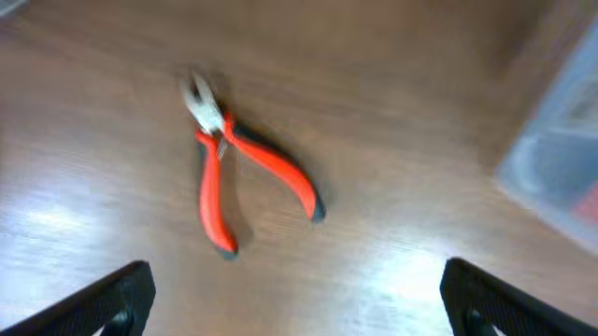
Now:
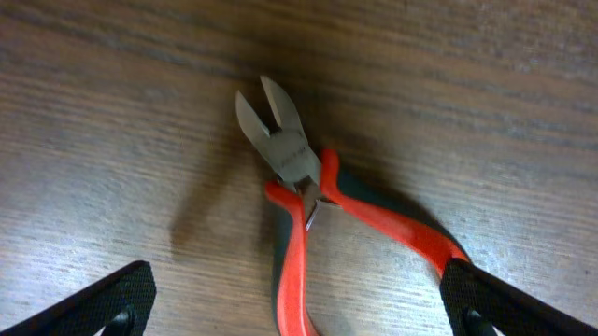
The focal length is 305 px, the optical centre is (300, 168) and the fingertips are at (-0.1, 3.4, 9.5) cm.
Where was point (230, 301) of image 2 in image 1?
[176, 207]
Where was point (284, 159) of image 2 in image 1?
[205, 118]
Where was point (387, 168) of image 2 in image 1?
[267, 129]
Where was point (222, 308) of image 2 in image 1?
[171, 211]
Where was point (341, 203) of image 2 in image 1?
[237, 145]
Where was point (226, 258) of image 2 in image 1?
[174, 178]
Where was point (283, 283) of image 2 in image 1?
[204, 190]
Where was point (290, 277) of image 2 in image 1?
[208, 185]
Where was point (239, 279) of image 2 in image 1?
[181, 192]
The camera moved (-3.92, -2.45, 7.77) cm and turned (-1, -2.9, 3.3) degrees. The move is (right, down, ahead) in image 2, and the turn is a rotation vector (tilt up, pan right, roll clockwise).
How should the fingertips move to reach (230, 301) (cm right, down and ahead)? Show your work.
In image 1: (176, 207)
Lens distortion: small
Corrected for the turn = (176, 207) rotated by (1, 2.9, -3.3) degrees = (196, 207)
Shift in y = 207 − 301 = -94 px
Pixels from centre = 207 − 168 = 39 px
Depth = (focal length × move down − pixels from centre × move ahead) / shift = (305 × (-2.45) − 39 × 7.77) / (-94) = (-747.25 − 303.03) / (-94) = -1050.28 / (-94) = 11.2 cm
Right of the camera = (x − centre x) × depth / focal length = (230 − 300) × 11.2 / 305 = -2.6 cm
Down from the camera = (y − centre y) × depth / focal length = (301 − 168) × 11.2 / 305 = 4.9 cm
Offset = (right, down, depth) − fingertips = (-2.6, 4.9, 11.2) − (-0.1, 3.4, 9.5) = (-2.5, 1.5, 1.7) cm
If I closed now, would that point be between the fingertips? no
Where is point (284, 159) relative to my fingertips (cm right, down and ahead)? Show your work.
In image 1: (205, 118)
Lens distortion: small
Corrected for the turn = (205, 118) rotated by (1, 2.9, -3.3) degrees = (219, 118)
Shift in x = 219 − 284 = -65 px
Pixels from centre = 219 − 300 = -81 px
Depth = (focal length × move right − pixels from centre × move ahead) / shift = (305 × (-3.92) − (-81) × 7.77) / (-65) = (-1195.6 − (-629.37)) / (-65) = -566.23 / (-65) = 8.7 cm
Right of the camera = (x − centre x) × depth / focal length = (284 − 300) × 8.7 / 305 = -0.5 cm
Down from the camera = (y − centre y) × depth / focal length = (159 − 168) × 8.7 / 305 = -0.3 cm
Offset = (right, down, depth) − fingertips = (-0.5, -0.3, 8.7) − (-0.1, 3.4, 9.5) = (-0.4, -3.7, -0.8) cm
If I closed now, would that point be between the fingertips? no
